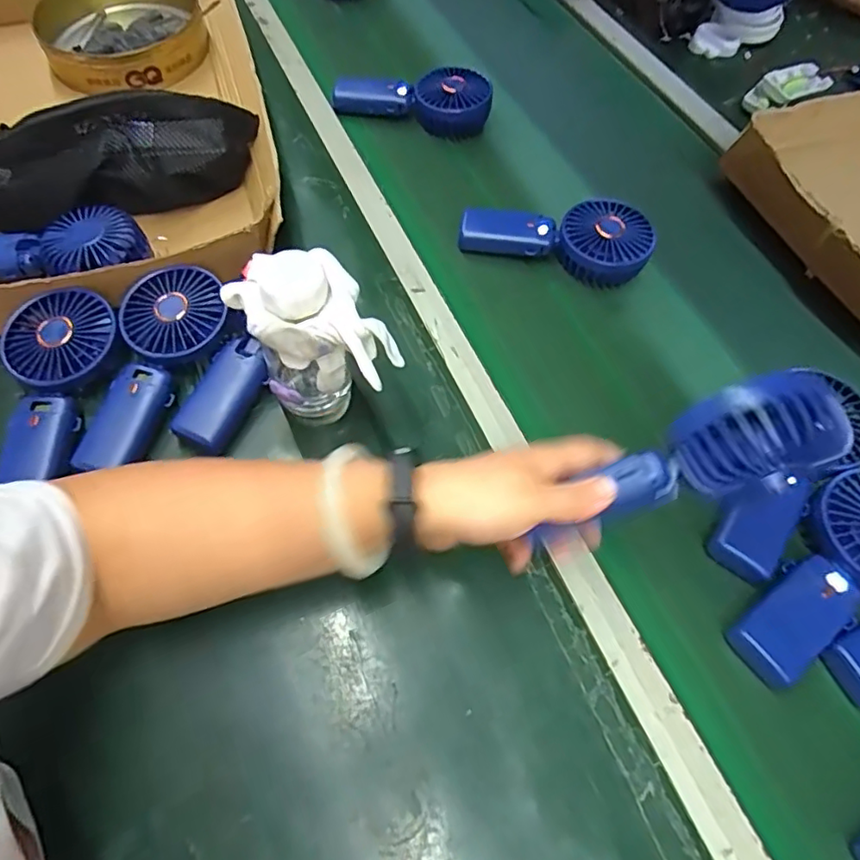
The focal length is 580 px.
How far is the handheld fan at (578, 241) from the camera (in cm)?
58.4
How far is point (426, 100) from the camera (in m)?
0.663
